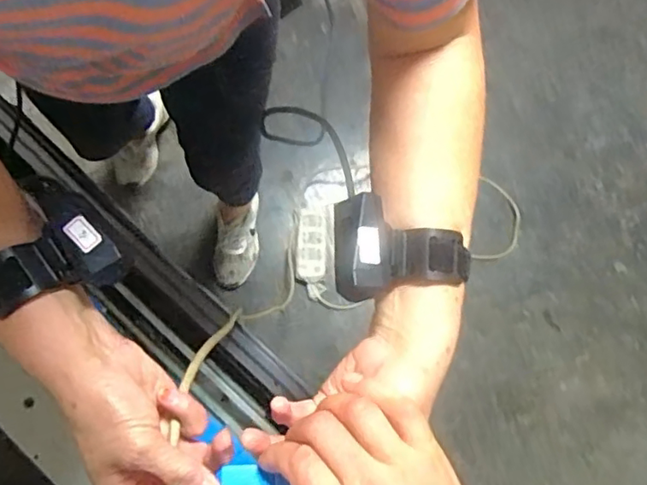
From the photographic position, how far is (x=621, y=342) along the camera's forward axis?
1.444 metres

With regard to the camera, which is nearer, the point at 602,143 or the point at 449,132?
the point at 449,132

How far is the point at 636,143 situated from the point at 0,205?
61.21 inches

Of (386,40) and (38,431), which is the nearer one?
(386,40)

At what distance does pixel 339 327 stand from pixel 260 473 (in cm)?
104.7

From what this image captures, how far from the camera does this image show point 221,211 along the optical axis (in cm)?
134.3

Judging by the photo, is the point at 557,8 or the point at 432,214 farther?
the point at 557,8

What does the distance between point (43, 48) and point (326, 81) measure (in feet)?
4.017

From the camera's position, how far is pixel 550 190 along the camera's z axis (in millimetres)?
1522

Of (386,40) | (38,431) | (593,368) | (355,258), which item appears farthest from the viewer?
(593,368)

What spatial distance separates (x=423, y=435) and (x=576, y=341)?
1.255 m

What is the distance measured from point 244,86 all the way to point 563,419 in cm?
115.0

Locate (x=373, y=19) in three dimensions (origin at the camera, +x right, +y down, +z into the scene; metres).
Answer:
(0.037, -0.167, 0.441)

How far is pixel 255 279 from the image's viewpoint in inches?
57.11

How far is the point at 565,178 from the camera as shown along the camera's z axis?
1.522 meters

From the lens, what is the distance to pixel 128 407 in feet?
1.182

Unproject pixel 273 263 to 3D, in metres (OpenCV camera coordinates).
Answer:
(-0.123, 0.052, 1.453)

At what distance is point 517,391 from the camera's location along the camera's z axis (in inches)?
56.44

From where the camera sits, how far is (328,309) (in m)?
1.429

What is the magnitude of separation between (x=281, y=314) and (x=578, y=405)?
2.451ft

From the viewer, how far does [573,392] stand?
56.48 inches

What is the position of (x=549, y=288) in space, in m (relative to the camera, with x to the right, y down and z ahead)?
(0.563, 0.114, 1.474)

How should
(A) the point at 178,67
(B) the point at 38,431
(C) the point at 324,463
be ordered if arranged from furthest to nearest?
(B) the point at 38,431, (A) the point at 178,67, (C) the point at 324,463
